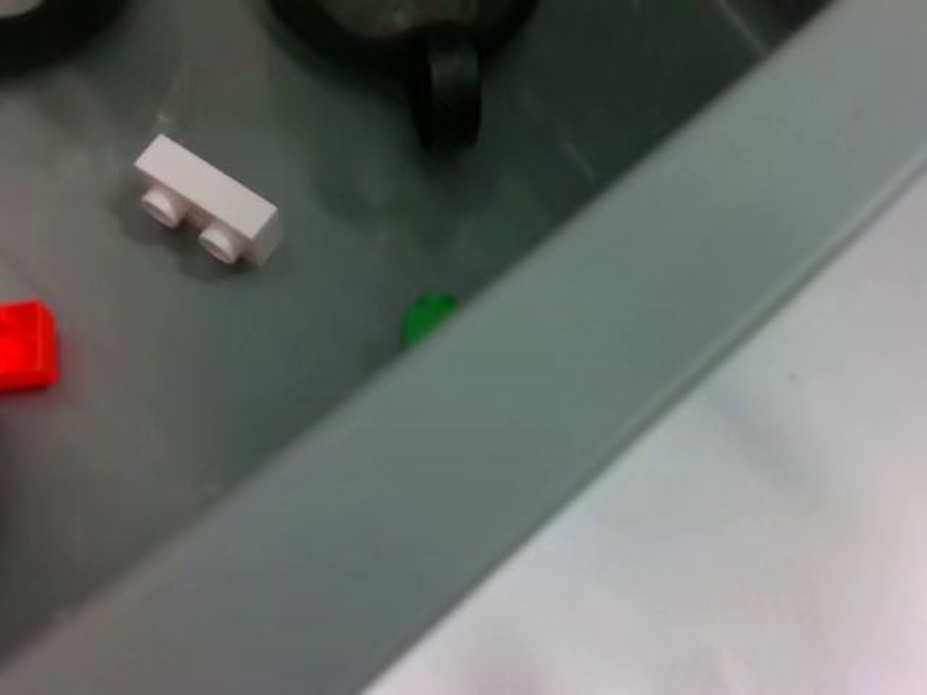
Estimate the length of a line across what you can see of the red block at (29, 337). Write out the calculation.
True size: about 2.1 cm
Edges: (29, 300), (29, 391)
Size in the image = 391 - 300 = 91 px
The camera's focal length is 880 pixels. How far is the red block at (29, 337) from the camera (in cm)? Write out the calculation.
Distance = focal length * true size / size in the image = 880 * 2.1 / 91 = 20.3 cm
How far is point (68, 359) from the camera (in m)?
0.201
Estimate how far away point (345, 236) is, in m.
0.219
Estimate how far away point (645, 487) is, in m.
0.207
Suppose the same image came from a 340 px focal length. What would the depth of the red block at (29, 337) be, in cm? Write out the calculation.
Distance = focal length * true size / size in the image = 340 * 2.1 / 91 = 7.8 cm
